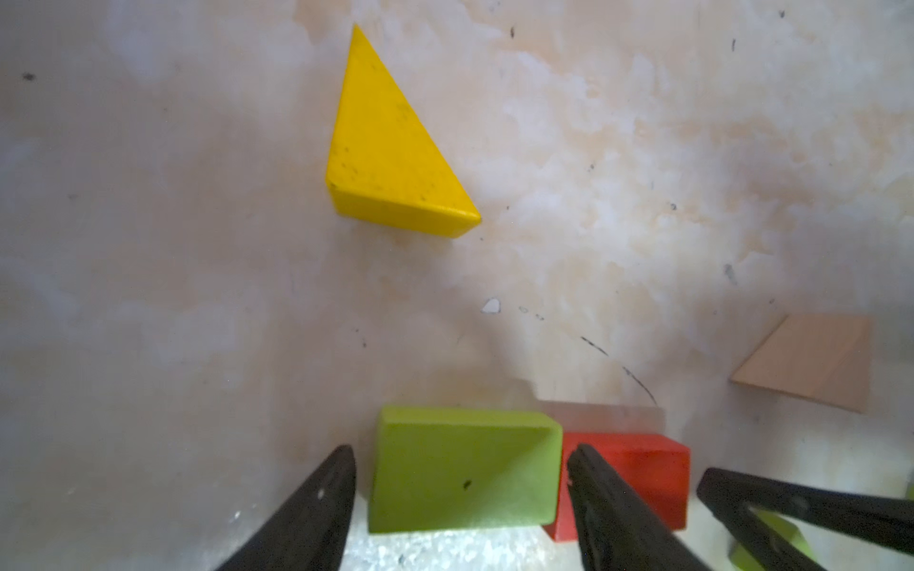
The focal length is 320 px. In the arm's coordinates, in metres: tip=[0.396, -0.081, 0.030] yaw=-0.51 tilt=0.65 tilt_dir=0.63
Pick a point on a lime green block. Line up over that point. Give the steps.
Lime green block: pixel (464, 469)
Spot straight below the gripper: (459, 461)
Error right in the image ≈ 0.001 m
Error up in the image ≈ -0.003 m
Image right, in the arm's axes = (cos(yaw), sin(yaw)) = (cos(-0.51), sin(-0.51)) = (0.873, -0.488)
Image up, in the arm's axes = (-sin(yaw), cos(yaw)) = (0.488, 0.873)
Move = error right · image right + error up · image up = 0.001 · (0.873, -0.488) + (-0.003) · (0.488, 0.873) = (-0.001, -0.003) m
New position = tip + move = (0.396, -0.081) + (-0.001, -0.003) = (0.395, -0.084) m
Length of the move = √((-0.001)² + (-0.003)²) = 0.003 m
Already lined up (within 0.02 m)? 0.003 < 0.02, so yes
